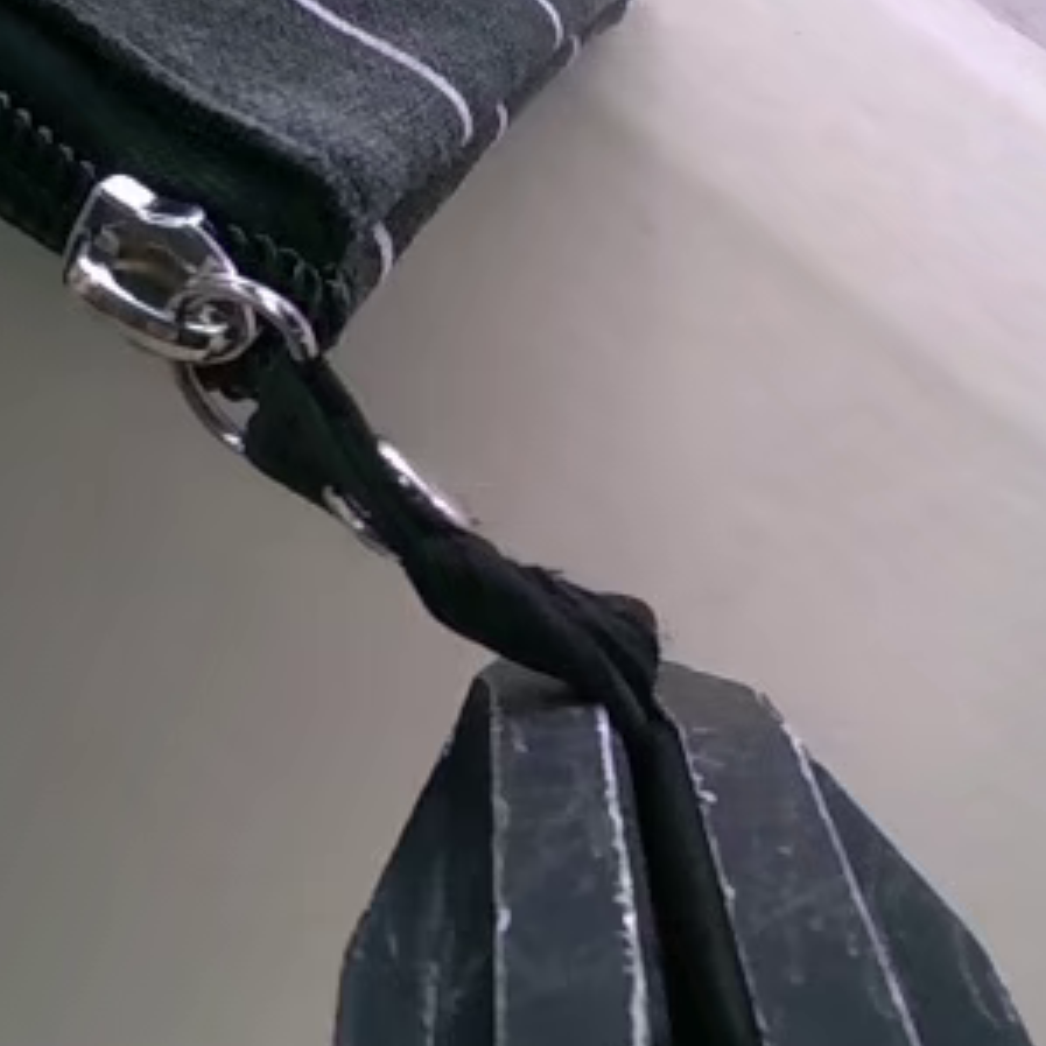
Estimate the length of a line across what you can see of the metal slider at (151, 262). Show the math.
True span ≈ 1.4 cm
Edges: (85, 210), (249, 341)
Span in pixels = √((249 - 85)² + (341 - 210)²) = 210 px
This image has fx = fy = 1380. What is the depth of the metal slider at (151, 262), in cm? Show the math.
Distance from the camera = focal length × true span / span in pixels = 1380 × 1.4 / 210 = 9.2 cm
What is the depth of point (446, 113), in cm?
11.3
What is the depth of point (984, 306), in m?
0.183
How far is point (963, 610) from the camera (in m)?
0.164
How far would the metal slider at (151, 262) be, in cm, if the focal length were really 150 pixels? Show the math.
Distance from the camera = focal length × true span / span in pixels = 150 × 1.4 / 210 = 1.0 cm
